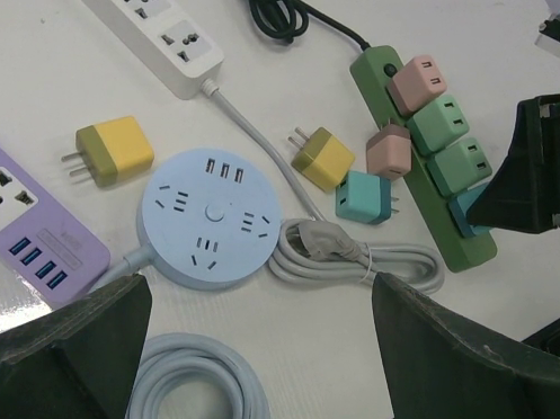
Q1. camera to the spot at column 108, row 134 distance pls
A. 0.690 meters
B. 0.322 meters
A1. B

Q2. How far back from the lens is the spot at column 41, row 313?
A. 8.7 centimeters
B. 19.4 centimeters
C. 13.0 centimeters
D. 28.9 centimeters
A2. D

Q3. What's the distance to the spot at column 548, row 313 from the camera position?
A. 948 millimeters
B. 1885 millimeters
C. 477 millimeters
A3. C

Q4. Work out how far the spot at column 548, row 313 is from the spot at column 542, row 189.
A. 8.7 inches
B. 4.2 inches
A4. A

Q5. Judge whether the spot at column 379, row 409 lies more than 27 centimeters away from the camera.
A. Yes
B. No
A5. A

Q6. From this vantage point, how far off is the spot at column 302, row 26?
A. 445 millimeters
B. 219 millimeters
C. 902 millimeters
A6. A

